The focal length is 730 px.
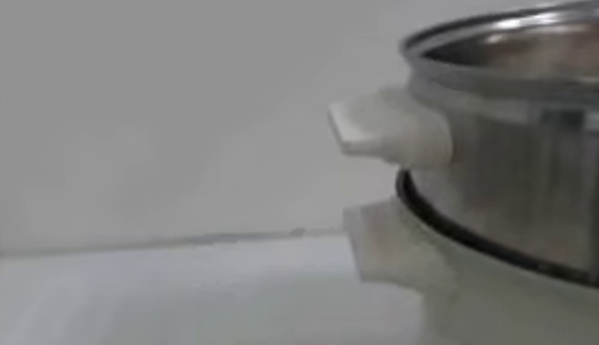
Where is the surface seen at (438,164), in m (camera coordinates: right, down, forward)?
(0.058, -0.003, 0.322)

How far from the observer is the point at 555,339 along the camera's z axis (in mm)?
295

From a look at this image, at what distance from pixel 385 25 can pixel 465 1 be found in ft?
0.231

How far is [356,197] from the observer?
723 mm

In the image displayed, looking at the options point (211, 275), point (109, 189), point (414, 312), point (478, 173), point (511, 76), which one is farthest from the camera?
point (109, 189)

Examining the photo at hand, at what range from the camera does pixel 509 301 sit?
0.307 m

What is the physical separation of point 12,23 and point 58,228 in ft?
0.672

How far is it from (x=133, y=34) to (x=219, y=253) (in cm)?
22.0

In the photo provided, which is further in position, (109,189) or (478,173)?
(109,189)

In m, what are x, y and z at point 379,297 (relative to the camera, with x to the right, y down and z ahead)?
(0.062, 0.101, 0.593)

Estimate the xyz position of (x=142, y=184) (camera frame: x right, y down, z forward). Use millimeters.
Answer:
(-155, 12, 703)

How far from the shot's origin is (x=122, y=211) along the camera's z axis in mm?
710

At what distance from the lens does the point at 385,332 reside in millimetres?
538

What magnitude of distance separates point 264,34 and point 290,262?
208 mm

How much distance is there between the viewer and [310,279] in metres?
0.630

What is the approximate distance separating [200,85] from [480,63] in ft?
1.005

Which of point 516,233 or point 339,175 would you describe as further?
point 339,175

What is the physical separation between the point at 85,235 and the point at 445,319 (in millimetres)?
461

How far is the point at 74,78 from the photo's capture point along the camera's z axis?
668mm

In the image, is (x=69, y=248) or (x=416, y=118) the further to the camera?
(x=69, y=248)

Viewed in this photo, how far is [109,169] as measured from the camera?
2.284 feet

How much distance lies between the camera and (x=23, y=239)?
2.326 ft

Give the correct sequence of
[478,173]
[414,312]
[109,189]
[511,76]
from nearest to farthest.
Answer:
[511,76] < [478,173] < [414,312] < [109,189]
